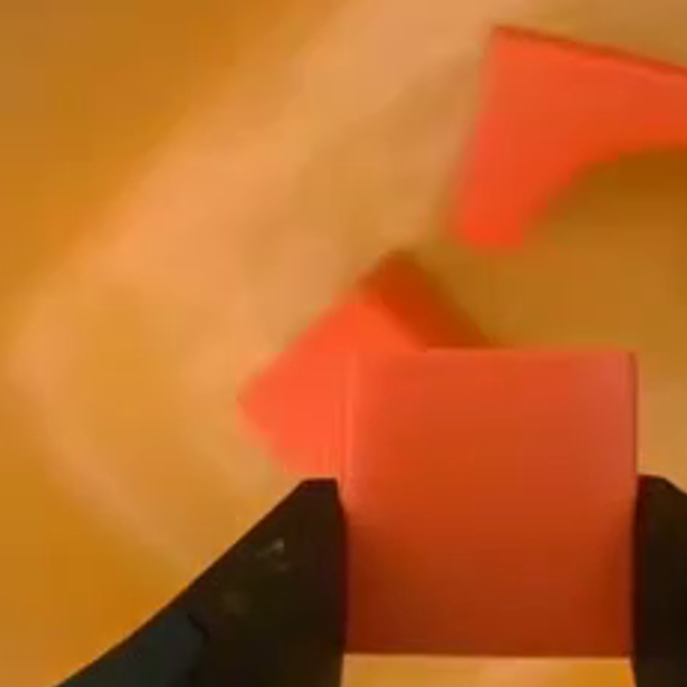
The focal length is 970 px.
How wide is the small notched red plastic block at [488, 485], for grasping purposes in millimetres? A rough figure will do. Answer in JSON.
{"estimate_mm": 30}
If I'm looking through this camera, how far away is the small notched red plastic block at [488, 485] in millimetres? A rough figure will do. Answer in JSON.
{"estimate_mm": 102}
